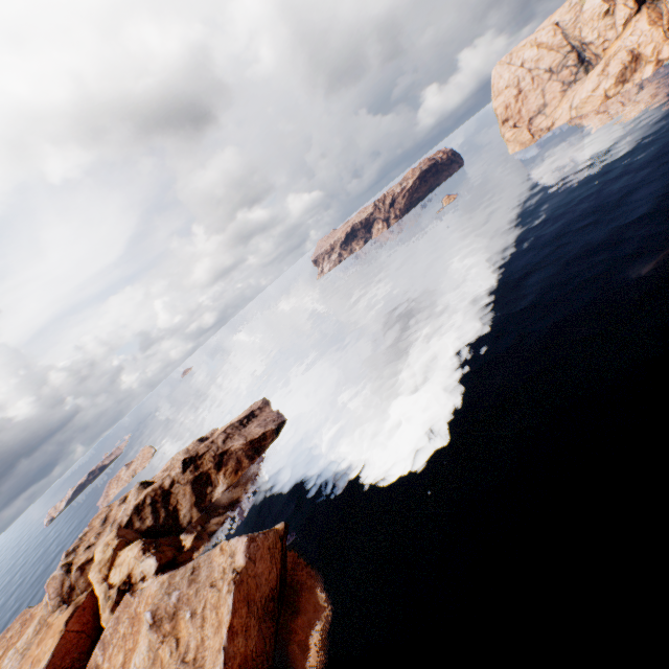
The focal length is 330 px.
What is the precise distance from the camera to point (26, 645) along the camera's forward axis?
59.3 meters

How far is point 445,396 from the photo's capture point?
4534cm

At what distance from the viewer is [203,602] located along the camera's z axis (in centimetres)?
3600

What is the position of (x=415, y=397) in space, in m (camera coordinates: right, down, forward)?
(12.03, 9.39, 49.66)

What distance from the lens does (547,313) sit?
4472cm

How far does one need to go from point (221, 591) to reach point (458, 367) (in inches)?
1547

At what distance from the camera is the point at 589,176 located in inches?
2657

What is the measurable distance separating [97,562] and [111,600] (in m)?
10.2

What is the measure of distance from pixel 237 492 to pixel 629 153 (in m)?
98.6

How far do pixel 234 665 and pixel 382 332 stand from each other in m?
58.9

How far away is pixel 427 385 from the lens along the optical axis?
50.1m

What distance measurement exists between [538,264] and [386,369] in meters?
30.8

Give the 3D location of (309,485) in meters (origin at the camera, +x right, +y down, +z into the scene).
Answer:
(-3.70, 22.75, 50.38)

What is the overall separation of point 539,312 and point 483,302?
12.1m

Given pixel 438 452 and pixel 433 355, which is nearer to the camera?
pixel 438 452

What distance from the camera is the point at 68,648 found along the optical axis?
46.7 m

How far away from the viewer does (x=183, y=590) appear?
38.3 meters

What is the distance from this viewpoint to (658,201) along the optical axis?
47.2 meters

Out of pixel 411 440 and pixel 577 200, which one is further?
pixel 577 200

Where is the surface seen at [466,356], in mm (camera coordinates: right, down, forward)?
(19358, 3290, 48969)

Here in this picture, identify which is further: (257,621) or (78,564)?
(78,564)

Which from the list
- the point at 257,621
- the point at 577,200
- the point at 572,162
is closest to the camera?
the point at 257,621

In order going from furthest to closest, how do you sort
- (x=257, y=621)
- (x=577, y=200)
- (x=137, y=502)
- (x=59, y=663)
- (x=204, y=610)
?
(x=137, y=502) > (x=577, y=200) > (x=59, y=663) > (x=204, y=610) > (x=257, y=621)
